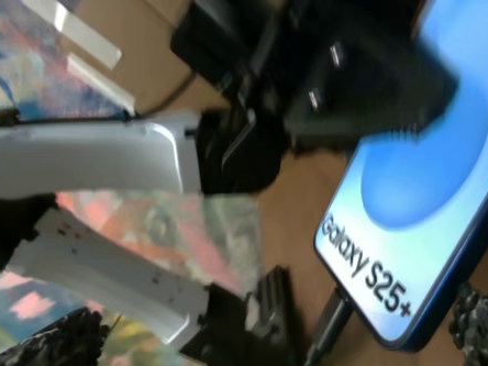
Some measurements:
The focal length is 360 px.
[request] can u tell if the phone is left or right of gripper
[reply] right
[request] Please estimate how far the phone lies ahead of the gripper tips along its pointing axis. No need to be exact.
[reply] 24 millimeters
[request] Where is the phone vertically relative to where my hand is pointing, in the wrist camera image? No need to be exact.
[reply] up by 30 millimeters
